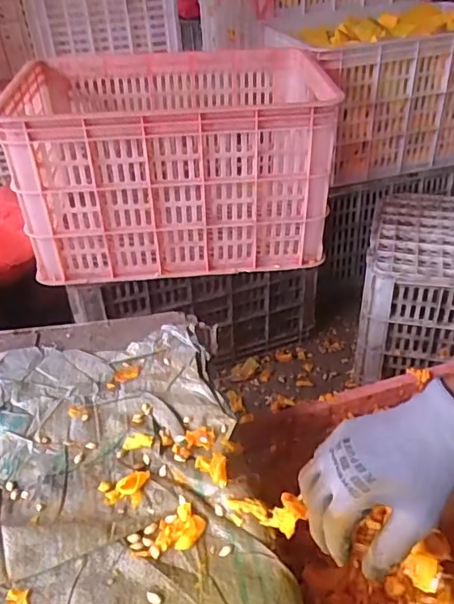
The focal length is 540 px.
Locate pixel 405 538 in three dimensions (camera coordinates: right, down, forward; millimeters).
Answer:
(132, 175, 395)

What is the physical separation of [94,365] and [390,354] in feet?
1.945

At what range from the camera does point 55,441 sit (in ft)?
1.860

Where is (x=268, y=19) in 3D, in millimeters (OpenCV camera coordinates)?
(113, -767, 1492)

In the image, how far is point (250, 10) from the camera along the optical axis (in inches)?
57.53

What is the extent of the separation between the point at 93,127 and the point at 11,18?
565 millimetres

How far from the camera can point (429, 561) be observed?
1.481 feet

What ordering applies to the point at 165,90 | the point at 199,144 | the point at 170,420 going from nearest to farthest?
the point at 170,420 → the point at 199,144 → the point at 165,90

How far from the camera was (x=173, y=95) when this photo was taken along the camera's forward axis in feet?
3.703

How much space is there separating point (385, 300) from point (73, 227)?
55.0cm

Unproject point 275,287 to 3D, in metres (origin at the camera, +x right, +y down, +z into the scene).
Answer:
(0.102, -0.031, 1.133)

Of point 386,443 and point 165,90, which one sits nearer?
point 386,443

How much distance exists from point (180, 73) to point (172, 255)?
0.417m

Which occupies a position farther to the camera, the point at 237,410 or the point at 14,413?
the point at 237,410

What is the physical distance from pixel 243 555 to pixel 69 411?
252 mm

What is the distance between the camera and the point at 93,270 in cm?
93.9

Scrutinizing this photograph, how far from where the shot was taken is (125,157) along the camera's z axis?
0.824m

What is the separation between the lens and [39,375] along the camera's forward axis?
2.143 ft

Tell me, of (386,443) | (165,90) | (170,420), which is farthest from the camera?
(165,90)

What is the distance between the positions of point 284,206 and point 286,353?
0.416 m

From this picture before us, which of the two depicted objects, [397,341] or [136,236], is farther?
[397,341]

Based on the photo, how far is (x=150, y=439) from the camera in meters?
0.553

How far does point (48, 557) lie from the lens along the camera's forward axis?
456 mm
